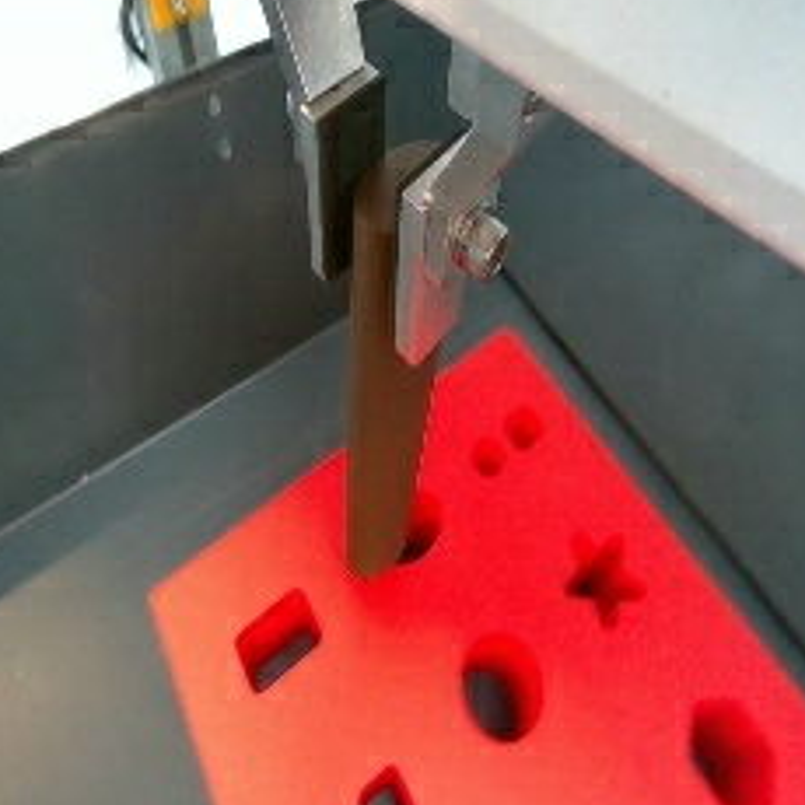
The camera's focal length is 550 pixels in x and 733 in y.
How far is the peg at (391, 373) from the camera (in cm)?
18.9
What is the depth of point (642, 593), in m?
0.259
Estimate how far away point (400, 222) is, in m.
0.126
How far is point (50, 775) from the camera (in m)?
0.271
